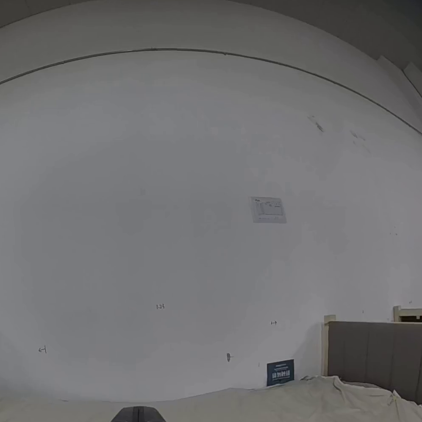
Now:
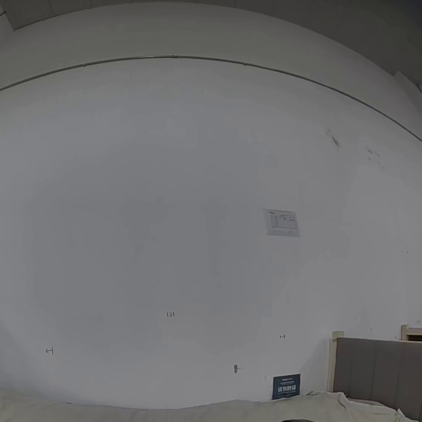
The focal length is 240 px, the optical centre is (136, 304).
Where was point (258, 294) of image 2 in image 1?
[247, 282]
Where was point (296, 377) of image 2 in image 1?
[290, 363]
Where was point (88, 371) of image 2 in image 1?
[82, 368]
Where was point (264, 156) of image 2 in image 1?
[248, 144]
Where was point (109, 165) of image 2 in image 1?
[93, 161]
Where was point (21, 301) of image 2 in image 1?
[11, 302]
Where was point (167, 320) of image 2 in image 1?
[157, 312]
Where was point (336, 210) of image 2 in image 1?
[322, 195]
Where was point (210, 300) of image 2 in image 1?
[199, 290]
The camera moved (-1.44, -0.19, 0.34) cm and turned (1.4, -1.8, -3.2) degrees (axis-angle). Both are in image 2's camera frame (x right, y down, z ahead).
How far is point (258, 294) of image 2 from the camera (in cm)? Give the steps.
In image 1: (247, 282)
Lens distortion: too large to triangulate
Depth by eye ~ 114.5 cm
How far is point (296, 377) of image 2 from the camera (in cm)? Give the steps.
In image 1: (290, 363)
Lens distortion: too large to triangulate
Depth by eye ~ 108.5 cm
